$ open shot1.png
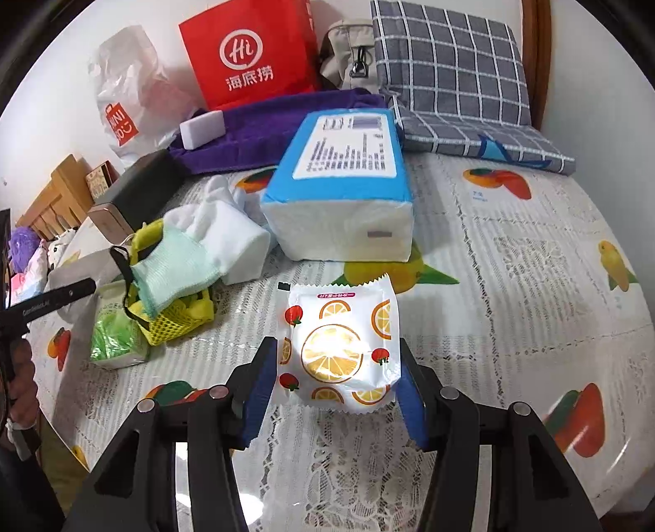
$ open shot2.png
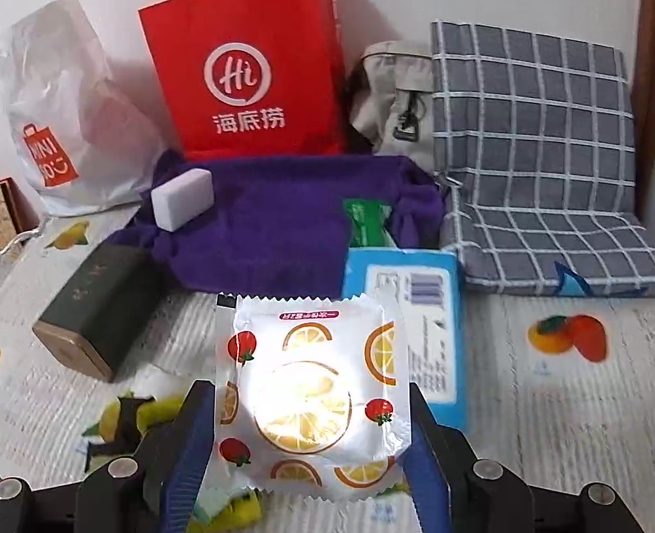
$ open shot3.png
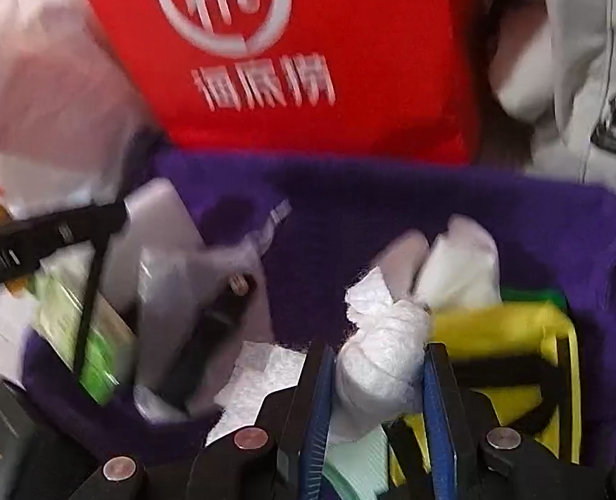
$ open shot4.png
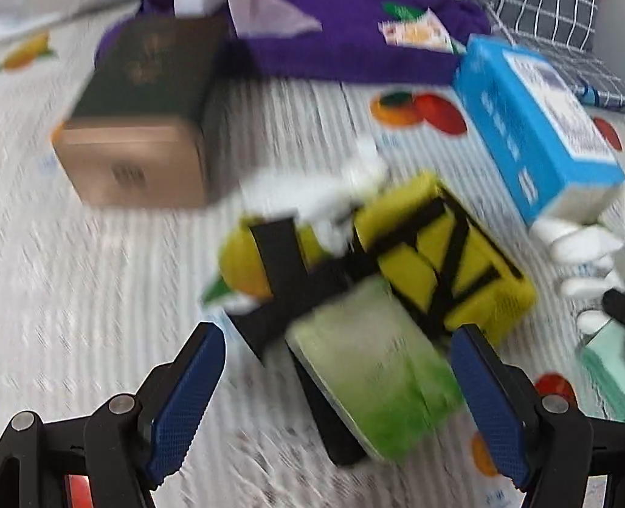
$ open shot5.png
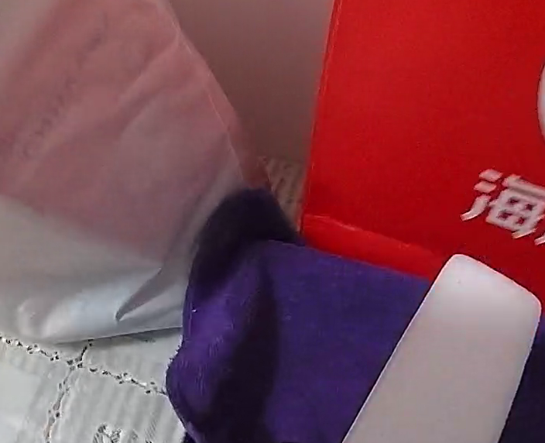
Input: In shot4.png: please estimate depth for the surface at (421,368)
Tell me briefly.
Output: Maybe 15.3cm.
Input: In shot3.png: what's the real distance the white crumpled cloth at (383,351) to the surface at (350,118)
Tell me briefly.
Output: 15.8cm
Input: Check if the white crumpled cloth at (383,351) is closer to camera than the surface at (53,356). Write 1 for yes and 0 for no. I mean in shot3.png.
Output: 1
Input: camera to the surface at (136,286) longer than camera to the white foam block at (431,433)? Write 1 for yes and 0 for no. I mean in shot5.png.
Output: 1
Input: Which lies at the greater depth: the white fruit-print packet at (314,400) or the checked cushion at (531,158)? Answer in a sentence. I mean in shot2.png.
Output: The checked cushion is the farther one.
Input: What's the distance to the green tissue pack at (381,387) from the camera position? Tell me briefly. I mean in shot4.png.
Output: 14.4cm.
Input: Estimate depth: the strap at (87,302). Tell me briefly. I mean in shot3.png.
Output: Approximately 18.7cm.
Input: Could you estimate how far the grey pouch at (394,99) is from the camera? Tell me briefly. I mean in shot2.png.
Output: Depth: 46.9cm.
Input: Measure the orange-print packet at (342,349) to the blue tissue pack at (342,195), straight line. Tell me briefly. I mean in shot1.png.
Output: Approximately 8.1cm.
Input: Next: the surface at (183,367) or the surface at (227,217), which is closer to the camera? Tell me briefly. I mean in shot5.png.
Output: Looks like the surface at (183,367).
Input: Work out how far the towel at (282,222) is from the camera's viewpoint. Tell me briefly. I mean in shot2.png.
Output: Depth: 46.1cm.
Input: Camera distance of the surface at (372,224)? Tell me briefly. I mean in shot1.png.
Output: 14.7cm, roughly.
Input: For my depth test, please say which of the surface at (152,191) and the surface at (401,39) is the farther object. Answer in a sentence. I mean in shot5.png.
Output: That's the surface at (152,191).
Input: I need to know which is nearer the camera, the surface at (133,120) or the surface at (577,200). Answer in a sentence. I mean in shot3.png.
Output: It looks like the surface at (577,200) is nearer.
